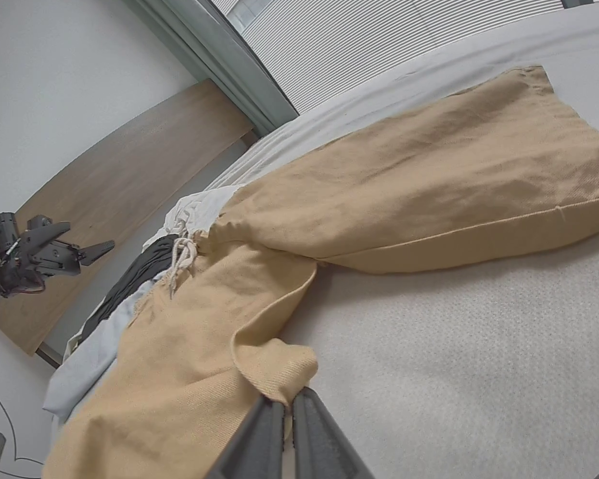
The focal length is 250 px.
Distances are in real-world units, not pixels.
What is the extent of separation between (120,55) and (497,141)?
62.03 inches

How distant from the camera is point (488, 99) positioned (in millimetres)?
166

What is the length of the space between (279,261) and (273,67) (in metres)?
1.367

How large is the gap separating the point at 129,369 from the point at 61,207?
3.219 feet

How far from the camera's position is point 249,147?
1.364 metres

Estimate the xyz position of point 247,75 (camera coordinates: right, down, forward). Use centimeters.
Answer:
(-25.2, -83.0, 112.0)

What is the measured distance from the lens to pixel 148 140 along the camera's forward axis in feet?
3.145

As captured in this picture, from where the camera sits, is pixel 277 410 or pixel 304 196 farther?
pixel 304 196

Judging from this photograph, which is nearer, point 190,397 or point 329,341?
point 190,397

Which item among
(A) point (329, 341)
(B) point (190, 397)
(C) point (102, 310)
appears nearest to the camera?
(B) point (190, 397)

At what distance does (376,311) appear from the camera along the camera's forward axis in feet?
0.381

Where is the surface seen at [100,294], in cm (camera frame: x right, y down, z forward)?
(-75.3, 19.7, 76.4)

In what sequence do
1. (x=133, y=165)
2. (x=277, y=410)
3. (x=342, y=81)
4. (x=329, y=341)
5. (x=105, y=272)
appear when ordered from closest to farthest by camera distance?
(x=277, y=410) < (x=329, y=341) < (x=105, y=272) < (x=133, y=165) < (x=342, y=81)

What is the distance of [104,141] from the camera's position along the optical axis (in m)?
0.835

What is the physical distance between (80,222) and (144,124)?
0.520 metres

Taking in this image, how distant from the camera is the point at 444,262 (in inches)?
4.11

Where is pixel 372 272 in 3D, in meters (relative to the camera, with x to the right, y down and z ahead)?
(0.039, 0.018, 0.131)

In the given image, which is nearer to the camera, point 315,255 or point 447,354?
point 447,354

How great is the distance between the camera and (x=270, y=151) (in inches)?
30.20

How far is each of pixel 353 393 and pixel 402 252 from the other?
67 millimetres

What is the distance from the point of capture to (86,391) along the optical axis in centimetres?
27.1

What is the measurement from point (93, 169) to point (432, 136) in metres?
1.127

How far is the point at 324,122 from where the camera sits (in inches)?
21.74
